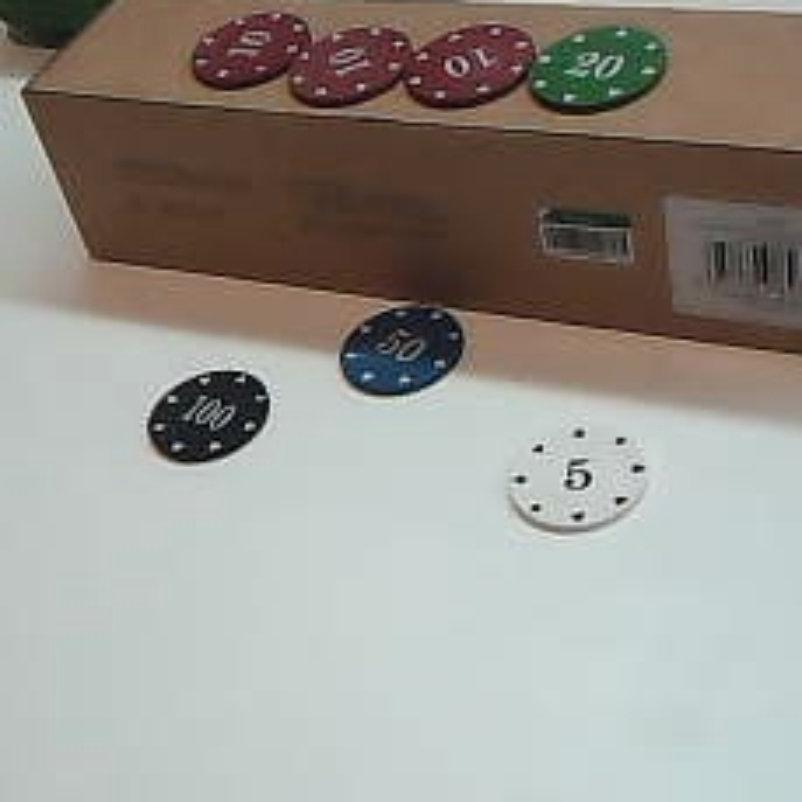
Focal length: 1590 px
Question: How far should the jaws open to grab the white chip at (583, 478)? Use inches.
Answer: Approximately 1.5in.

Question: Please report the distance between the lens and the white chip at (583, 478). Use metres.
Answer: Maybe 0.435m.

